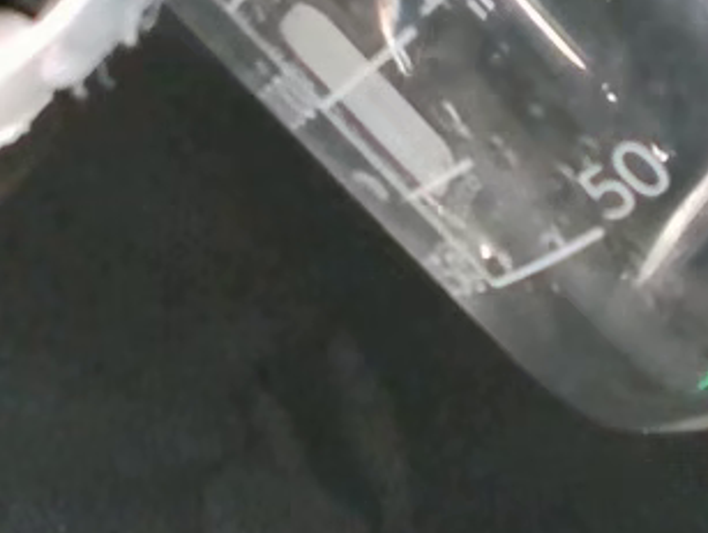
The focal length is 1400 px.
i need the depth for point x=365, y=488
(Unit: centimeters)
Maybe 28.1 cm.
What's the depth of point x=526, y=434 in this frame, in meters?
Roughly 0.284 m from the viewpoint.
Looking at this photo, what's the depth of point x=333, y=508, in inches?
Around 11.1 in.
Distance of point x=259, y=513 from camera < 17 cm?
No
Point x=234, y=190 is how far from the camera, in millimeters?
Roughly 276 mm.
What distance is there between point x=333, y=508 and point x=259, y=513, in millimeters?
Somewhere around 15 mm.
